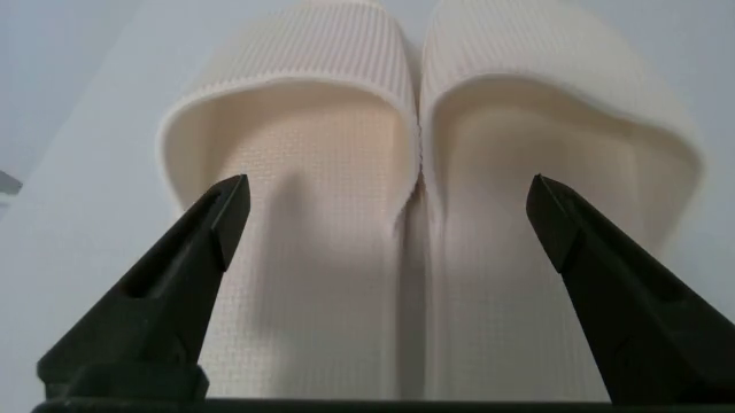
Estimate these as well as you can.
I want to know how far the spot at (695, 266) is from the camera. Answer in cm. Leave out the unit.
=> 13.6
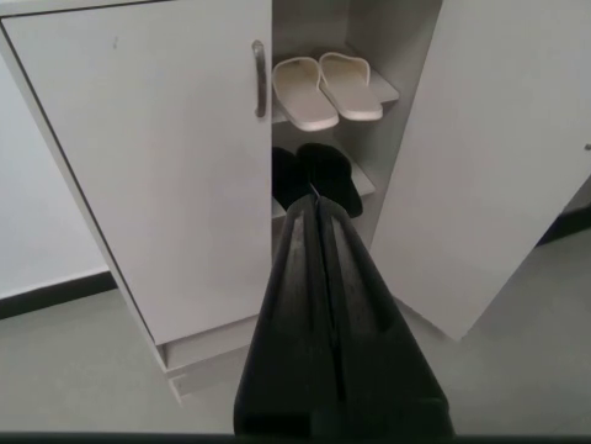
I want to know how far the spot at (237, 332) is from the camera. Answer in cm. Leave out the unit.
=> 103.3
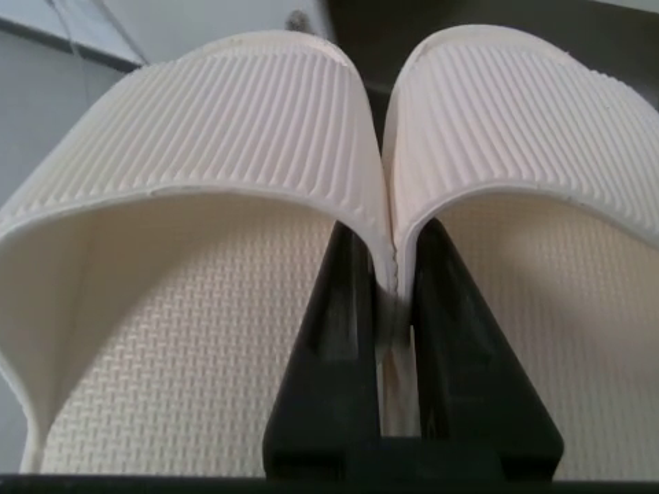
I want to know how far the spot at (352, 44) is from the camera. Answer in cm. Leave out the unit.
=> 52.5
